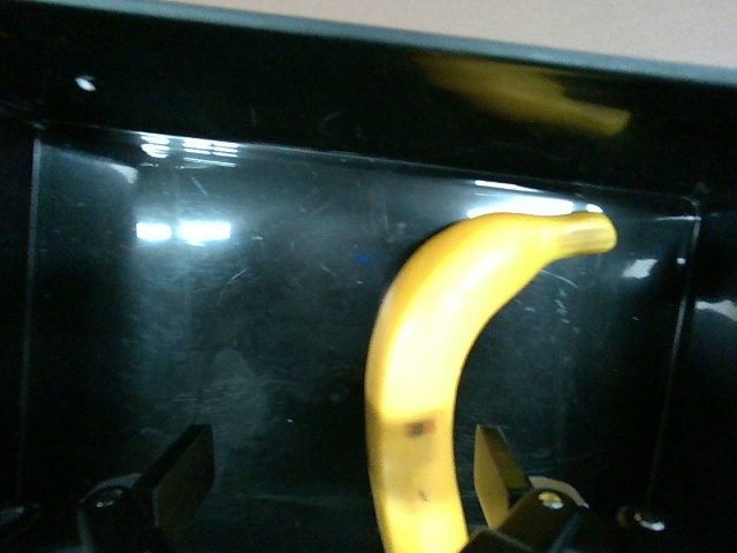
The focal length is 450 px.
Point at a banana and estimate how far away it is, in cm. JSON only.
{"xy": [472, 267], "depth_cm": 16.7}
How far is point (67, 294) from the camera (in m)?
0.203
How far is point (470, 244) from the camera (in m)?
0.169
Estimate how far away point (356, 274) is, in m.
0.202
